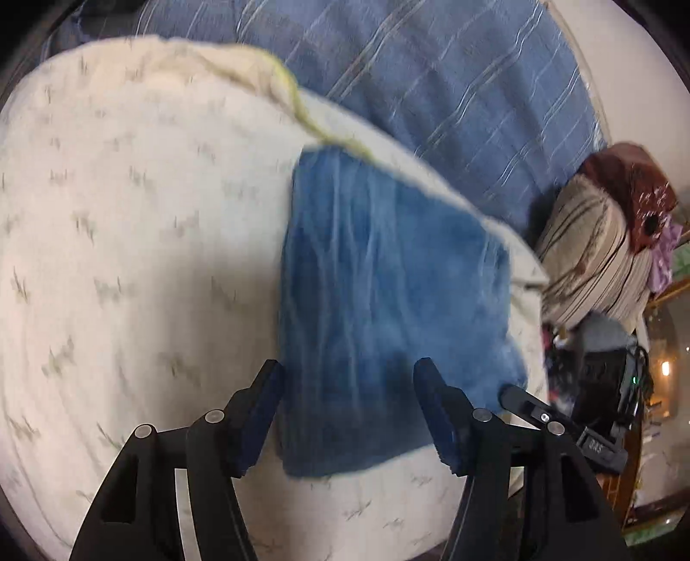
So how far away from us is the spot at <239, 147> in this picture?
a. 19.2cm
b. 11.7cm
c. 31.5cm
a
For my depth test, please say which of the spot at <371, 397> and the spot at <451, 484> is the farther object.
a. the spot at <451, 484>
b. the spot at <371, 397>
a
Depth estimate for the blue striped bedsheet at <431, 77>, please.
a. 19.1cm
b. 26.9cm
b
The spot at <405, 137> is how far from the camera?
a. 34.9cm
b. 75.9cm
a
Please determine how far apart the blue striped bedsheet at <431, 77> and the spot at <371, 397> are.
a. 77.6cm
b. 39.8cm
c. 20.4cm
b
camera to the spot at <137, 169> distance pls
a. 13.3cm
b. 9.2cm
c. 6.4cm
a
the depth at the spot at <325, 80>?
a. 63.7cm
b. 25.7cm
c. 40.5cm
b
